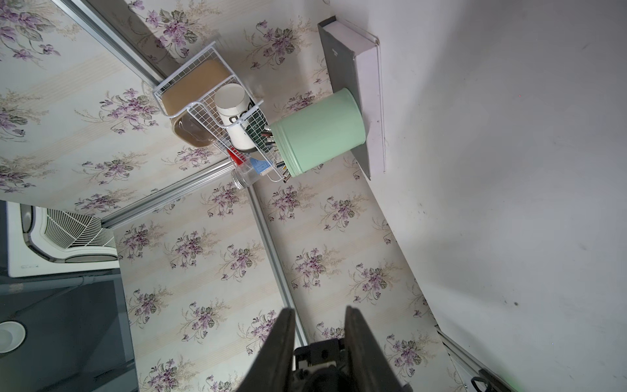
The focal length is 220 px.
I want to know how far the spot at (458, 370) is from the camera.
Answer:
620 mm
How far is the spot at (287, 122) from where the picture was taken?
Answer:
397 mm
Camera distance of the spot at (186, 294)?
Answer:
785 mm
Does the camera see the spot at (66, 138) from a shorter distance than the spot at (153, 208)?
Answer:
Yep
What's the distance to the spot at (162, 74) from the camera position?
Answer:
450 mm
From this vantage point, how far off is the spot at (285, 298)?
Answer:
703 mm
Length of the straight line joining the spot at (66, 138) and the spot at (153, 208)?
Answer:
381 mm
